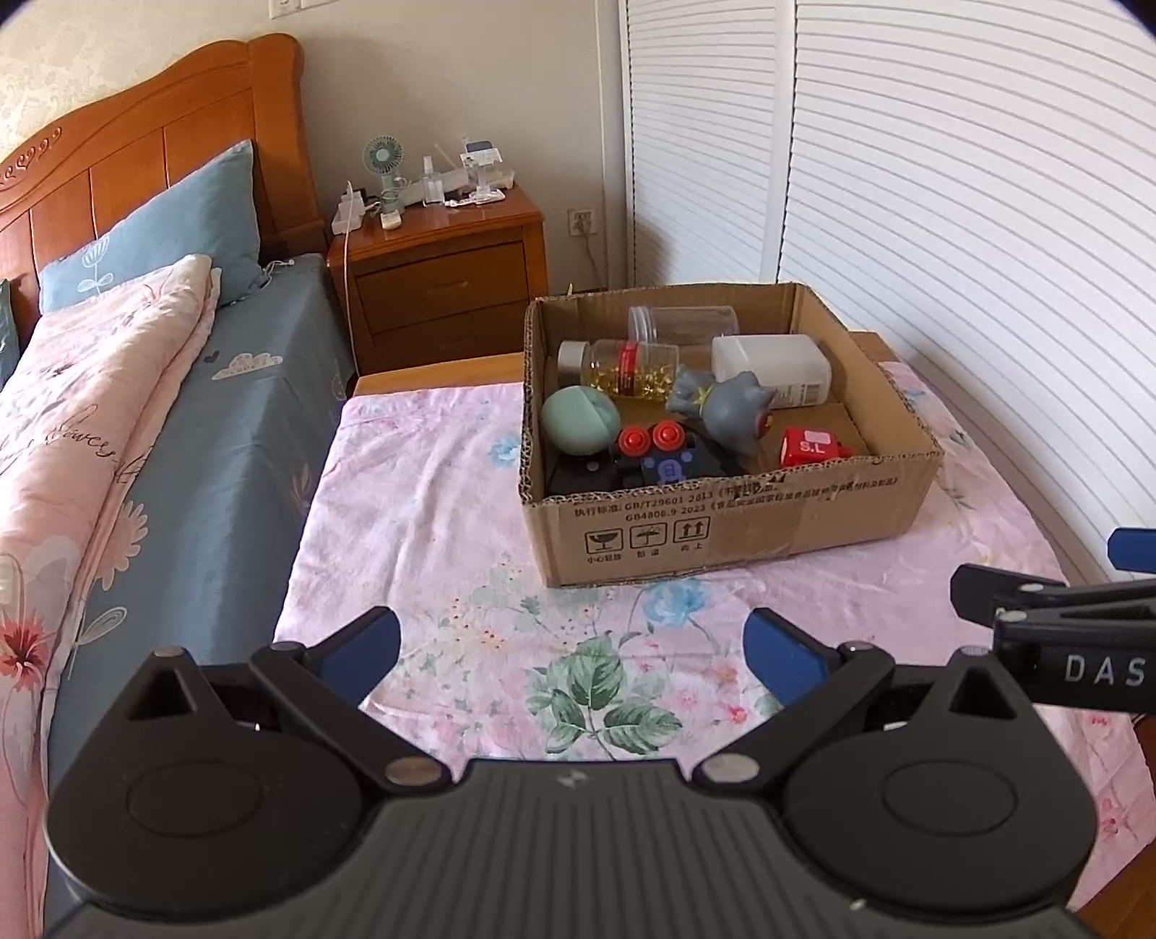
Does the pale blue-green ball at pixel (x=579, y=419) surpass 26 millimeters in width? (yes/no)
Yes.
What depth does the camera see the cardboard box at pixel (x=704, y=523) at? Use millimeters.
Around 284 millimeters.
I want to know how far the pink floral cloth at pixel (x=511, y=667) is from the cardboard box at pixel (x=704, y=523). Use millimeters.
Around 131 millimeters.
